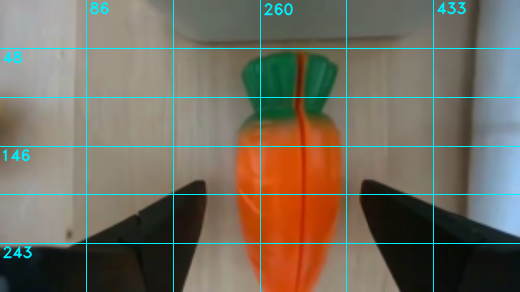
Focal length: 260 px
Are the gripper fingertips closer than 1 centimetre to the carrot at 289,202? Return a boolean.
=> False
